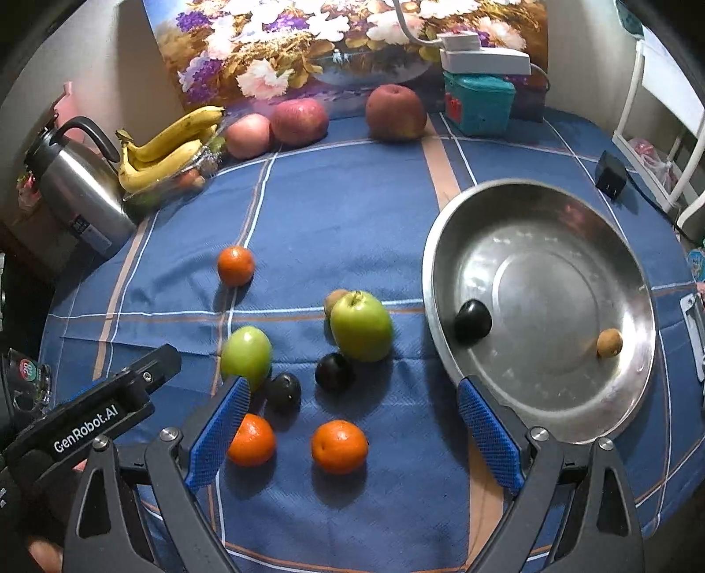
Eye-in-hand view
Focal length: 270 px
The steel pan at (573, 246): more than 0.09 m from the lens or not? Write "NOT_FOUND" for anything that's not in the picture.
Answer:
Yep.
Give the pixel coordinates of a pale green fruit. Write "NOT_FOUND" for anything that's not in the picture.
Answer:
(245, 356)
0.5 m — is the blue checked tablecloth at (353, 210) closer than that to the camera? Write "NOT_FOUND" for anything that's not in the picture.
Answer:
Yep.
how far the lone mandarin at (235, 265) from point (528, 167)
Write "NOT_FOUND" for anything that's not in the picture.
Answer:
0.343 m.
